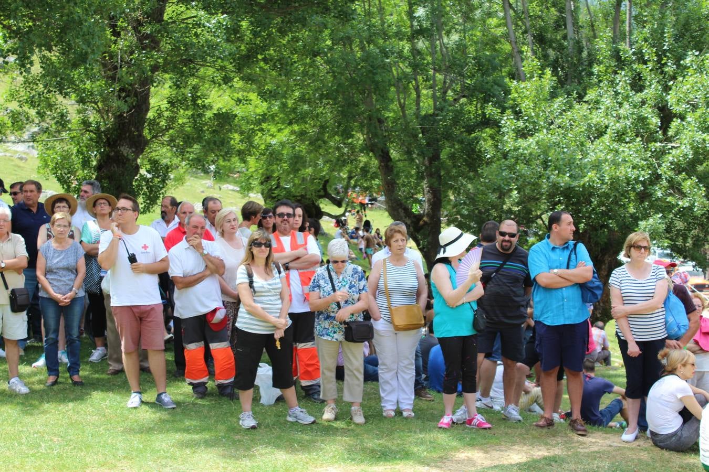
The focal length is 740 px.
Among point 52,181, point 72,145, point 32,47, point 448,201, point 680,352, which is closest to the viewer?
point 680,352

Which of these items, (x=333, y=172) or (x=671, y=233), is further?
(x=333, y=172)

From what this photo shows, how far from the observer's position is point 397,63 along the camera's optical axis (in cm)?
1680

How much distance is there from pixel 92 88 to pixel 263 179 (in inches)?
392

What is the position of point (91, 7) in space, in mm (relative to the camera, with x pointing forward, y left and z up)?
(9156, 3240, 2820)

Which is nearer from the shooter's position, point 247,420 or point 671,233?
point 247,420

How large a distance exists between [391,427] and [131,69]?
664 centimetres

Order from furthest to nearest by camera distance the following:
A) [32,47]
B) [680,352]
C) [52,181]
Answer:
[52,181] → [32,47] → [680,352]

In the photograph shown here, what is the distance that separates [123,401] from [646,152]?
1094 centimetres

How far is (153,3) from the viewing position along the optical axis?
10.9 meters

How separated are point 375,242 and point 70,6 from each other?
2390cm

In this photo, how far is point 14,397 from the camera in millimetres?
7324

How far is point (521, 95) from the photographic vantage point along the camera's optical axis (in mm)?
15062

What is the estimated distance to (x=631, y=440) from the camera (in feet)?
22.5

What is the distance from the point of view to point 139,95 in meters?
12.0

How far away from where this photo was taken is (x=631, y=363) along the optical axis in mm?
6996

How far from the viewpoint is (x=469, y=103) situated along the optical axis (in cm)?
1692

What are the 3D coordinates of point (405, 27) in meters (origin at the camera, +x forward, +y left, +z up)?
(17.72, -1.21, 4.98)

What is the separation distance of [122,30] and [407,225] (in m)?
8.80

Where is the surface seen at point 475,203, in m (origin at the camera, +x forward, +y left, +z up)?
(15.23, -2.47, 0.66)

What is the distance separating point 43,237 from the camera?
821 centimetres

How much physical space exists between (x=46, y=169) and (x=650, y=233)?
11.4 metres

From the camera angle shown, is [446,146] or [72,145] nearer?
[72,145]
